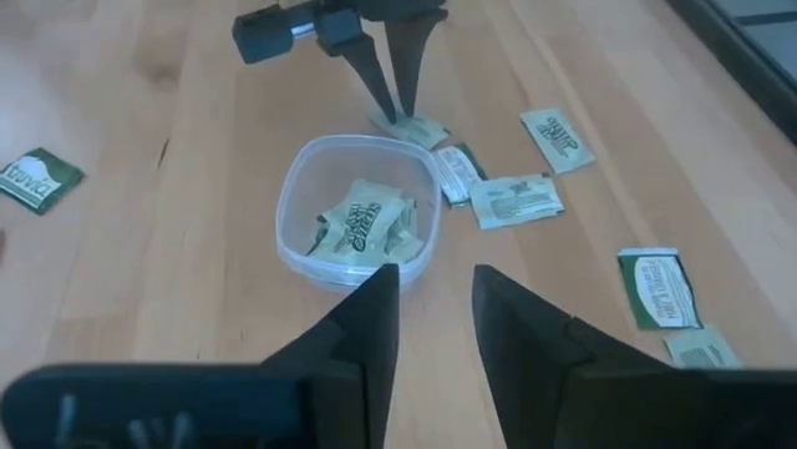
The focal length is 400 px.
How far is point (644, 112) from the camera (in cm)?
32.6
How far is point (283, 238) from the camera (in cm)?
20.5
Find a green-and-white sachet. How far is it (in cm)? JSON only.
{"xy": [651, 268], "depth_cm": 25.1}
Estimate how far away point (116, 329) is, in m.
0.230
